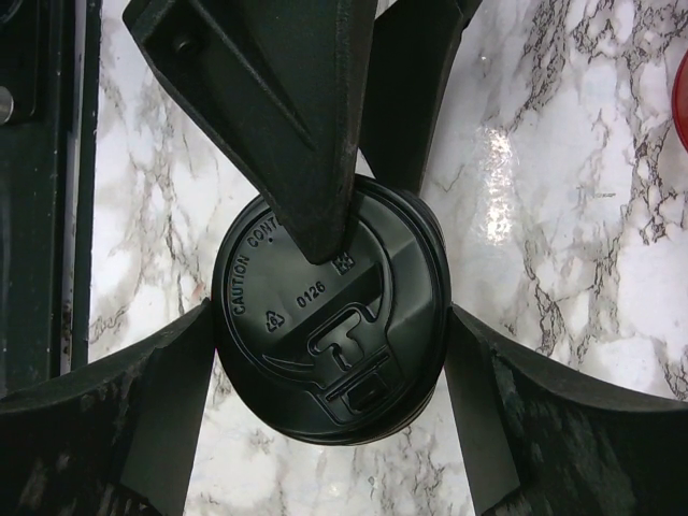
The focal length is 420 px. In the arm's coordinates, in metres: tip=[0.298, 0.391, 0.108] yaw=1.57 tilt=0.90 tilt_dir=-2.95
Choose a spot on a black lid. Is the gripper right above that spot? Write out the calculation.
Black lid: at (329, 312)
Where the gripper would land: (329, 316)
Error right in the image ≈ 0.004 m
Error up in the image ≈ 0.003 m
Image right, in the arm's axes = (cos(yaw), sin(yaw)) = (cos(1.57), sin(1.57)) = (0.001, 1.000)
Image up, in the arm's axes = (-sin(yaw), cos(yaw)) = (-1.000, 0.001)
Move = error right × image right + error up × image up = 0.004 × (0.001, 1.000) + 0.003 × (-1.000, 0.001) = (-0.003, 0.004) m
Goal = tip + move = (0.298, 0.391) + (-0.003, 0.004) = (0.295, 0.395) m
Length of the move = √((-0.003)² + 0.004²) = 0.005 m
Lined up (within 0.02 m)? 0.005 < 0.02, so yes
